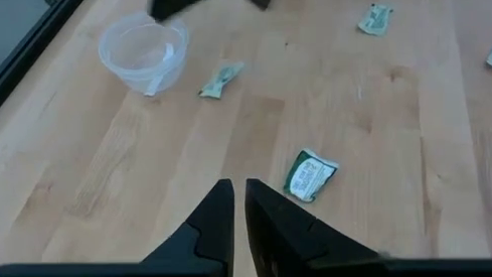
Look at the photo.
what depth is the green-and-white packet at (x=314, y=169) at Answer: 12.5 in
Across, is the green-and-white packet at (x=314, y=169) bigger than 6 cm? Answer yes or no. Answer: no
